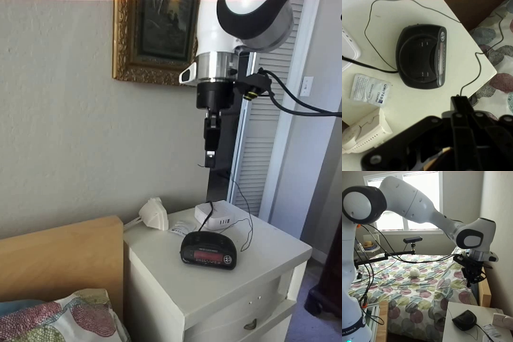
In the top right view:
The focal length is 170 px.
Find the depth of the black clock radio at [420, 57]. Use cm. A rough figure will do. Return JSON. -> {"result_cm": 35}
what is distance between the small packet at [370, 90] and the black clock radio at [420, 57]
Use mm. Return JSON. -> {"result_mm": 138}
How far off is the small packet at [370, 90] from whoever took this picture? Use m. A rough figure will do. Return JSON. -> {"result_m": 0.39}
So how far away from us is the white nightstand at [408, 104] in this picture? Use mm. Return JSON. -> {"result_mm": 418}
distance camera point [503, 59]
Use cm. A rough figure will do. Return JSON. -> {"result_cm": 69}
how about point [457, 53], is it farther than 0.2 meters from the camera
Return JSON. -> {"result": true}
